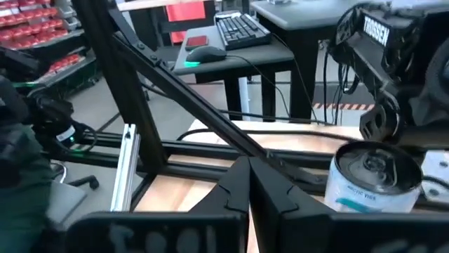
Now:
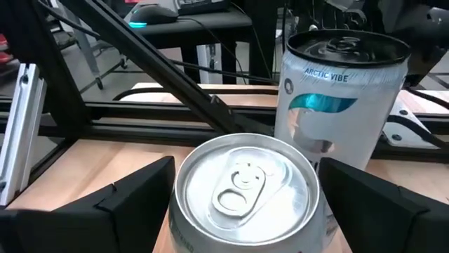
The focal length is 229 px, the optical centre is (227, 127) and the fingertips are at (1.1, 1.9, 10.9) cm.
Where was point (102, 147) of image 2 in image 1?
[177, 182]
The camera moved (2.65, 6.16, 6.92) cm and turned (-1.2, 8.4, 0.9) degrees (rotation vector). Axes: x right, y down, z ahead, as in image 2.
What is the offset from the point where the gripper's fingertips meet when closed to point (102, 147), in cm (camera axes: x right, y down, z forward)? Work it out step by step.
Same point in image 1: (177, 182)
Lens distortion: small
With the camera's turn undone = (177, 182) rotated by (1.2, -8.4, -0.9) degrees = (142, 180)
Disparity in x = 142 - 102 = 40 px
Pixels from centre = 142 - 227 = -85 px
Depth = (focal length · move right - pixels from centre · move ahead) / disparity = (229 · 2.65 - (-85) · 6.92) / 40 = (606.85 - (-588.2)) / 40 = 1195.05 / 40 = 29.9 cm
Right of the camera ≈ -16.5 cm
Down from the camera ≈ 2.6 cm
From the fingertips = (right, down, depth) - fingertips = (-16.5, 2.6, 29.9) - (1.1, 1.9, 10.9) = (-17.6, 0.7, 19.0) cm
Between the fingers? no
